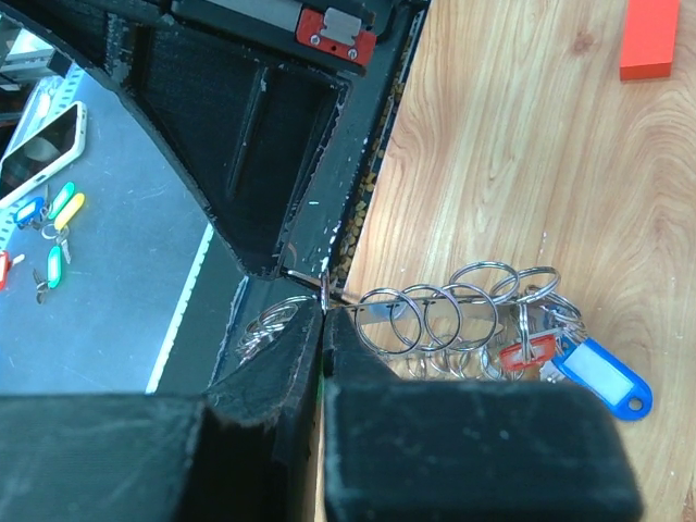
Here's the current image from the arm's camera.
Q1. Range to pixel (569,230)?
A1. around 25.9 cm

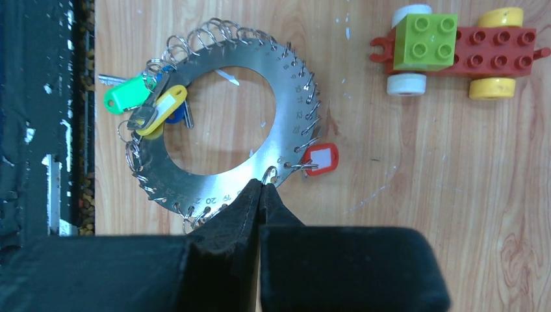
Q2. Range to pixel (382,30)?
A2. around 22.3 cm

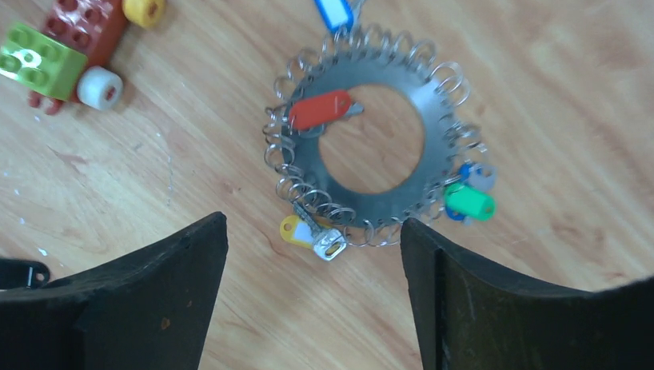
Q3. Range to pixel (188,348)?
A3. around 10.5 cm

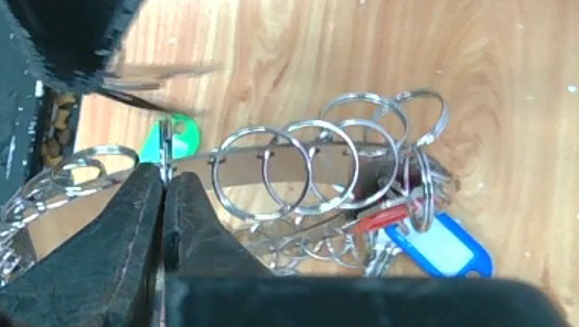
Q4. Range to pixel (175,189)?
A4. around 12.9 cm

